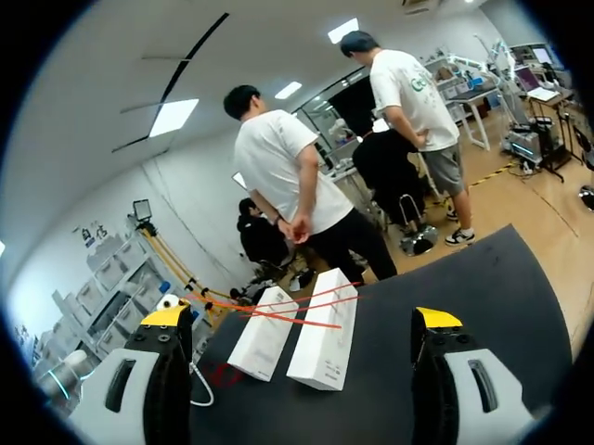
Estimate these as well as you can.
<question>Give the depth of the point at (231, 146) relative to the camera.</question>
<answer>Approximately 394.8 cm.</answer>
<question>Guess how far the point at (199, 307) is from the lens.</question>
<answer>202.8 cm.</answer>
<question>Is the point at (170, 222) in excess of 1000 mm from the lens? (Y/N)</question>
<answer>Y.</answer>
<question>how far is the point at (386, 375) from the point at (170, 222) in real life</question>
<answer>Approximately 292.0 cm.</answer>
